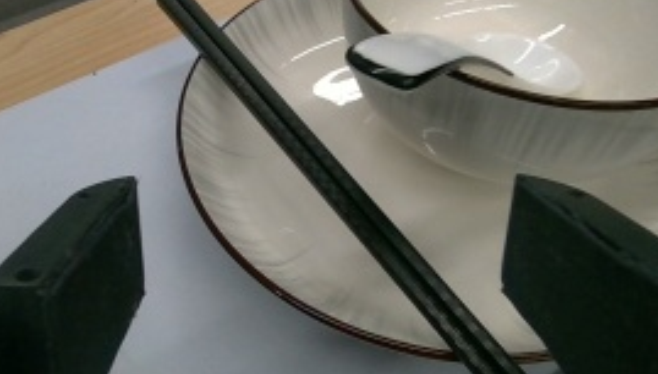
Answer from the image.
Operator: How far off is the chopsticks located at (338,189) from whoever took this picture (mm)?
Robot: about 153 mm
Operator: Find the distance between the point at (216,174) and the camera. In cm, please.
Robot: about 17.7 cm
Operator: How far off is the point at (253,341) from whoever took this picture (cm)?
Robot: about 16.3 cm
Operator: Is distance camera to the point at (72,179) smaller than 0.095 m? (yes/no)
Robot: no
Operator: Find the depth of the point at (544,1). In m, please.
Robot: about 0.202 m
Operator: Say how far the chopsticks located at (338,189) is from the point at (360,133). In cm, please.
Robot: about 5.7 cm
